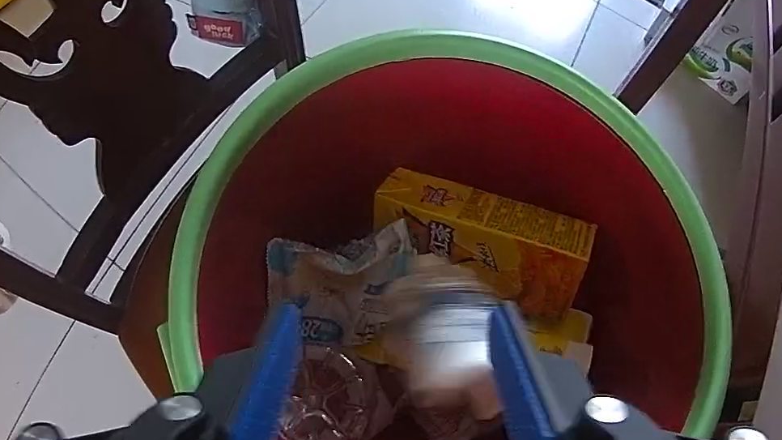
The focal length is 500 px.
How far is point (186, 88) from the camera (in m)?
0.389
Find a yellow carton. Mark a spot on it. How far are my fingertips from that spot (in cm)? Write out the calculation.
Where the fingertips would meet: pixel (393, 321), depth: about 13.1 cm
Yellow carton: pixel (530, 254), depth: about 27.2 cm
Forward = object depth - fingertip depth = 27.2 - 13.1 = 14.1 cm
Right of the fingertips: about 7.7 cm
Down from the fingertips: about 0.1 cm
Distance = sqrt(forward^2 + right^2 + down^2) = sqrt(14.1^2 + 7.7^2 + 0.1^2) = 16.1 cm
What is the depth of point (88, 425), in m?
0.706
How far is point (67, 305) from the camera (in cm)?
34.3
